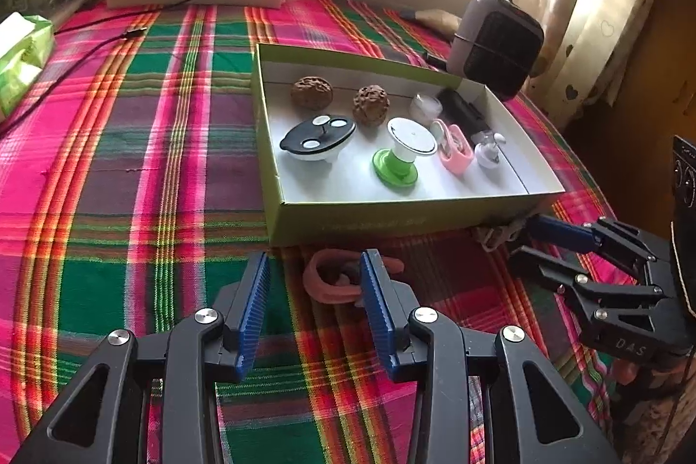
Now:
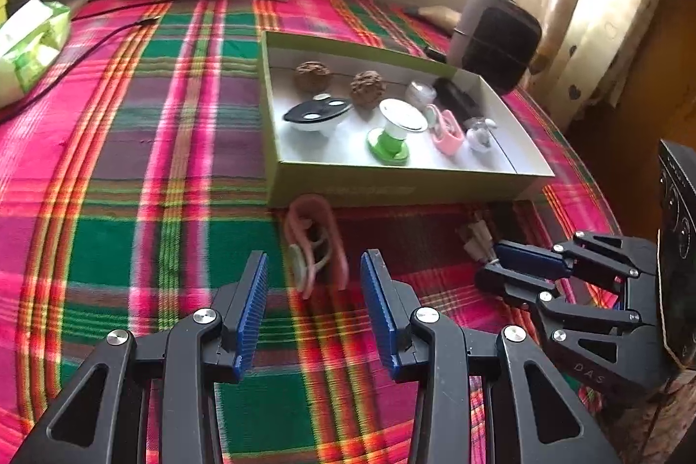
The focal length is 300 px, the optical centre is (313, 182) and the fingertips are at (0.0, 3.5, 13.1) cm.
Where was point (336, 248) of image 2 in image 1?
[346, 290]
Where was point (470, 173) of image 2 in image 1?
[482, 200]
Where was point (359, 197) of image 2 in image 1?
[367, 232]
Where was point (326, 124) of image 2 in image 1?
[329, 152]
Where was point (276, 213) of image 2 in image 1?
[279, 251]
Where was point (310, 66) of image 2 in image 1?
[308, 82]
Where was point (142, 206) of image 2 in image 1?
[132, 246]
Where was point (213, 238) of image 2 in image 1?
[210, 281]
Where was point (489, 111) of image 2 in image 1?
[496, 124]
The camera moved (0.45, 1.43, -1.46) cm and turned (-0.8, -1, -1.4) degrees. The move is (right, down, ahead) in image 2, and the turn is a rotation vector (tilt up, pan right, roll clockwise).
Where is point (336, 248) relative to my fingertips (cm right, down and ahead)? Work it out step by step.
In image 1: (346, 290)
Lens distortion: too large to triangulate
Depth ≈ 14.0 cm
Right of the camera = (x − centre x) × depth ÷ focal length = (336 − 313) × 14.0 ÷ 300 = 1.1 cm
Down from the camera = (y − centre y) × depth ÷ focal length = (248 − 182) × 14.0 ÷ 300 = 3.1 cm
From the fingertips = (right, down, depth) − fingertips = (1.1, 3.1, 14.0) − (0.0, 3.5, 13.1) = (1.1, -0.4, 0.9) cm
Between the fingers? maybe
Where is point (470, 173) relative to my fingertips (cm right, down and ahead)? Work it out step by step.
In image 1: (482, 200)
Lens distortion: too large to triangulate
Depth ≈ 16.2 cm
Right of the camera ≈ 9.4 cm
Down from the camera ≈ -0.5 cm
From the fingertips = (right, down, depth) − fingertips = (9.4, -0.5, 16.2) − (0.0, 3.5, 13.1) = (9.4, -4.0, 3.1) cm
Between the fingers? no
